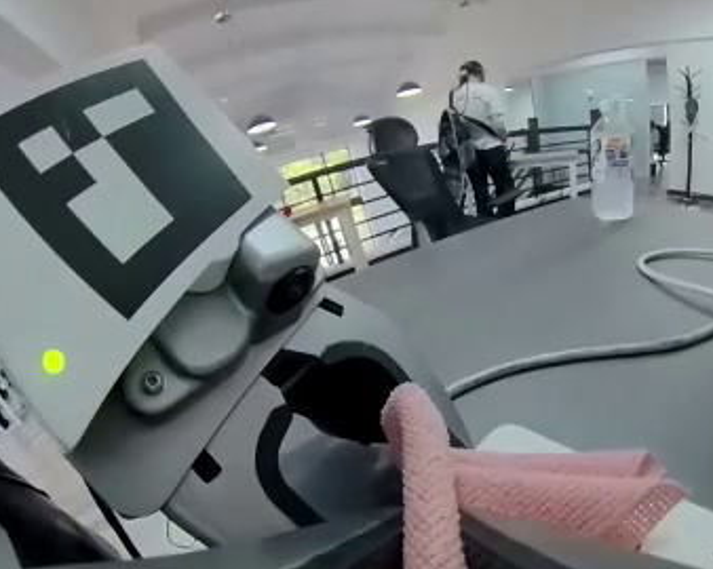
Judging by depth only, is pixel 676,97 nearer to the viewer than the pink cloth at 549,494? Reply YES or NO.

NO.

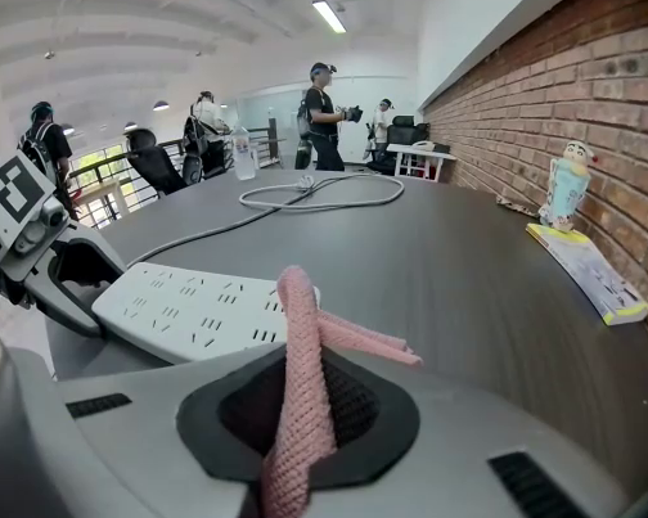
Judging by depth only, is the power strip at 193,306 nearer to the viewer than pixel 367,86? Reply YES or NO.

YES.

